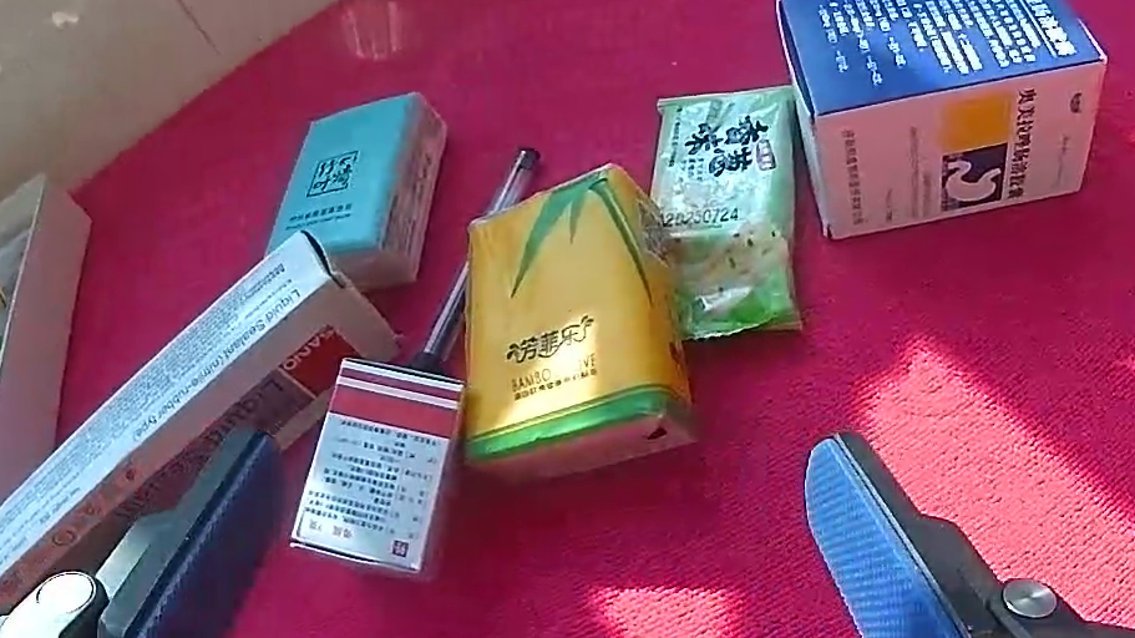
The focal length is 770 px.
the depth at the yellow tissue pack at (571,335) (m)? Close to 0.181 m.
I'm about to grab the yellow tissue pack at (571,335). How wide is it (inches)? Around 2.1 in across.
